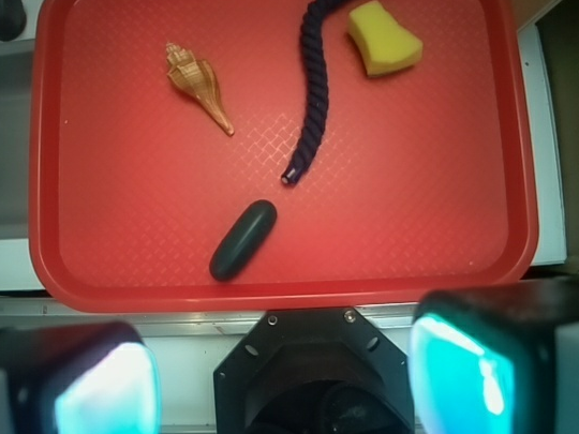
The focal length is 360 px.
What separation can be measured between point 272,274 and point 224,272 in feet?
0.128

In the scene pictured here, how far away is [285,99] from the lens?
286mm

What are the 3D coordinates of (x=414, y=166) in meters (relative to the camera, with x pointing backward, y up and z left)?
(-0.284, 0.041, -0.101)

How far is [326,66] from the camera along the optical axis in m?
0.288

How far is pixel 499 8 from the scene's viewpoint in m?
0.284

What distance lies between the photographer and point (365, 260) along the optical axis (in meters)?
0.277

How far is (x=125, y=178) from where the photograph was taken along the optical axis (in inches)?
10.95

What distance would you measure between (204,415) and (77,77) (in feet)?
0.963

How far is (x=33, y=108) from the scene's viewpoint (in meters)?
0.267

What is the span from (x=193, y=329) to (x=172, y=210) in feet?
0.311

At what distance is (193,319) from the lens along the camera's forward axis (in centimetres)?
27.4

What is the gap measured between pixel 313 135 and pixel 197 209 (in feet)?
0.352

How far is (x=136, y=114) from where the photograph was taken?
0.282 metres

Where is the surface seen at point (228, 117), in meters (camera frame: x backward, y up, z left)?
(-0.284, 0.080, 0.049)

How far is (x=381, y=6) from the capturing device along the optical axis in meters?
0.275

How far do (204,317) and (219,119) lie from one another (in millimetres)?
156

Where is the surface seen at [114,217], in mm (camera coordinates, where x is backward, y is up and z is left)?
(-276, 0, 139)

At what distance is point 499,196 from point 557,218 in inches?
2.46
